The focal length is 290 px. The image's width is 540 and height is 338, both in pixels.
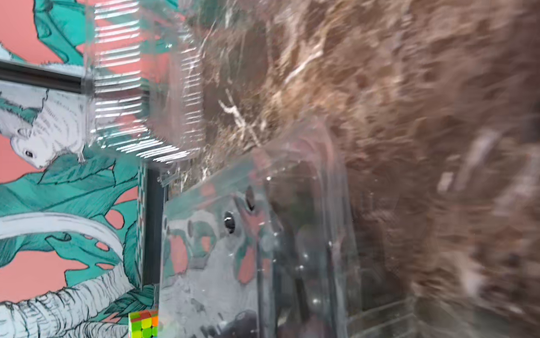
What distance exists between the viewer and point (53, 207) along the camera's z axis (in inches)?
26.55

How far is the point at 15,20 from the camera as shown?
0.564 m

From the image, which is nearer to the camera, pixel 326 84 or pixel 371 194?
pixel 371 194

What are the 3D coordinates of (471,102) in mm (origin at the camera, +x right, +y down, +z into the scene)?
(77, -23, 105)

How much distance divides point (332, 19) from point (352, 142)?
7.4 cm

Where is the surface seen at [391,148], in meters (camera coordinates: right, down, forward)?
(0.059, -0.009, 0.135)

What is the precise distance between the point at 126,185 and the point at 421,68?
75.5 cm

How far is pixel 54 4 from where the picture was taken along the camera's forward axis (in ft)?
1.723

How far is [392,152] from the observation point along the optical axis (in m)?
0.134

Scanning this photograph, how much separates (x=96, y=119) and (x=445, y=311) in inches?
12.47

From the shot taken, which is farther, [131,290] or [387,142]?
[131,290]

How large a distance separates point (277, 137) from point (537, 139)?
0.526ft

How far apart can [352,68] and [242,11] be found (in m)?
0.174

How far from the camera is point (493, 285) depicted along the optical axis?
92mm

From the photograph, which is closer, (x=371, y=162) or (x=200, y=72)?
(x=371, y=162)

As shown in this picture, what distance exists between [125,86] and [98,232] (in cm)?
52.5

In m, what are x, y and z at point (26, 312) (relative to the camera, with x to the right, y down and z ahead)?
(-0.493, 0.276, 0.614)

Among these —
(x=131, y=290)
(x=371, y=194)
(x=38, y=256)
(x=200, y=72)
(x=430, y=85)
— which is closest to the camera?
(x=430, y=85)

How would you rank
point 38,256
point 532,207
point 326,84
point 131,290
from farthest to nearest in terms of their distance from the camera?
point 131,290 → point 38,256 → point 326,84 → point 532,207

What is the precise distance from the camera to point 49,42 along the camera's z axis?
618mm

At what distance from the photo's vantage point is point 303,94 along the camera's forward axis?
0.201 m

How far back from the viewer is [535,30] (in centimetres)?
9.0

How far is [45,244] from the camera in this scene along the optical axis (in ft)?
2.145
